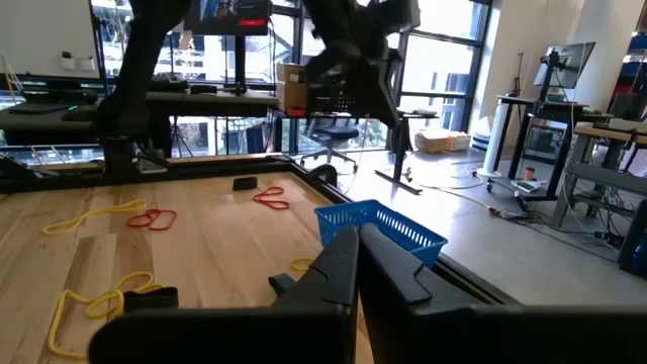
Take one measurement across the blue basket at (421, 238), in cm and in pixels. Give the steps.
True size ≈ 16.9 cm
Edge pixels: (317, 217), (446, 242)
Apparent size = √((446 - 317)² + (242 - 217)²) = 131 px
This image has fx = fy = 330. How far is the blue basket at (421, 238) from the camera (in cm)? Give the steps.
Depth = focal length · true size / apparent size = 330 · 16.9 / 131 = 42.6 cm
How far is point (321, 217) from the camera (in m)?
0.45
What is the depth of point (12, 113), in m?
0.90
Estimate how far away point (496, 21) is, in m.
4.09
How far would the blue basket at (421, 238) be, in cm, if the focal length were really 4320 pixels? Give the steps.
Depth = focal length · true size / apparent size = 4320 · 16.9 / 131 = 557.3 cm
